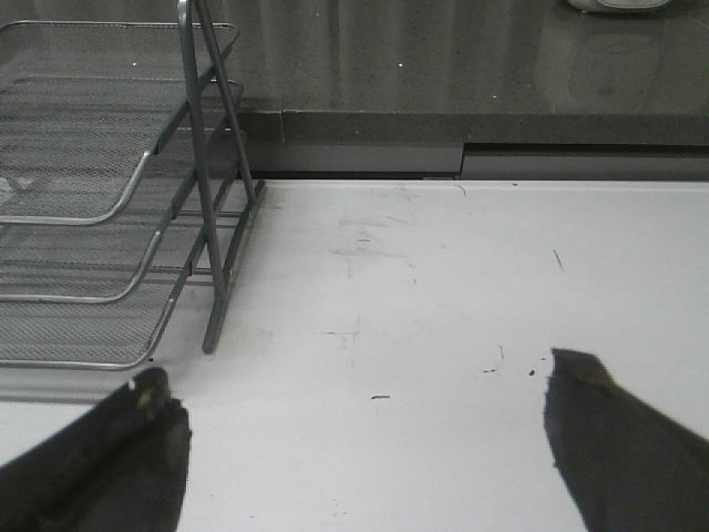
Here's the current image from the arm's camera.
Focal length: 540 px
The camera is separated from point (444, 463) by 0.394m.
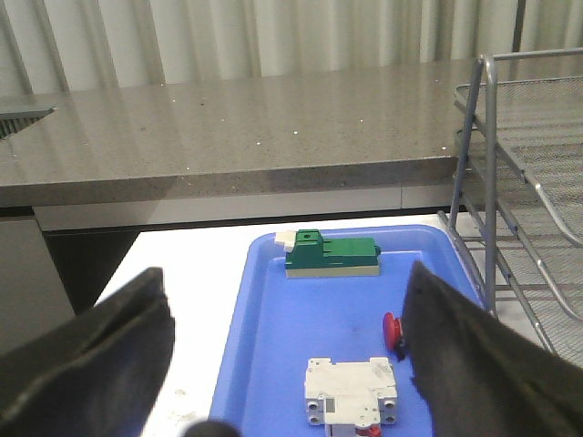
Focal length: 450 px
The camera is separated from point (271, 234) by 0.617m.
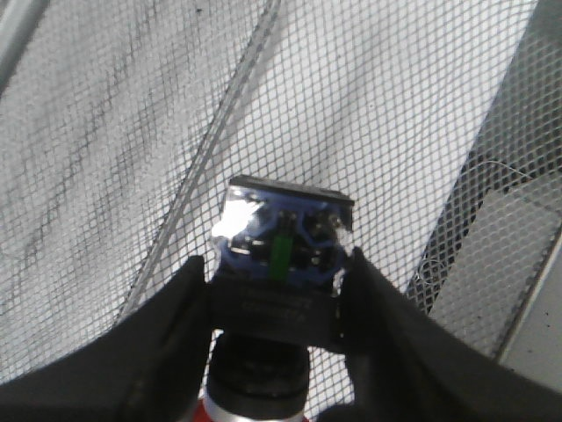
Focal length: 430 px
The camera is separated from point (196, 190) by 0.246m.
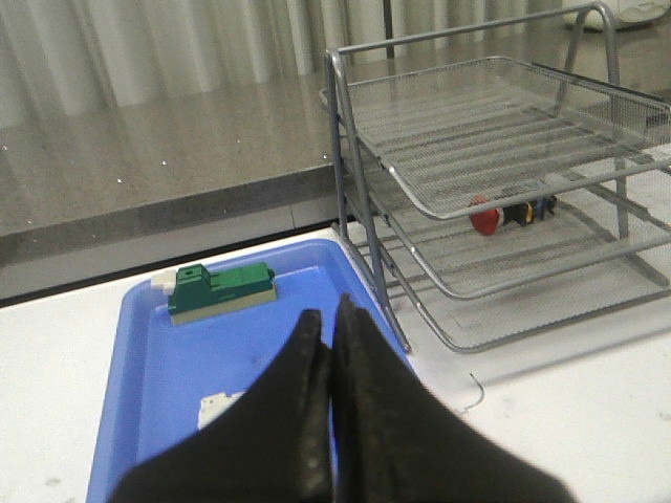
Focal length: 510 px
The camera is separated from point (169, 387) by 0.495m.
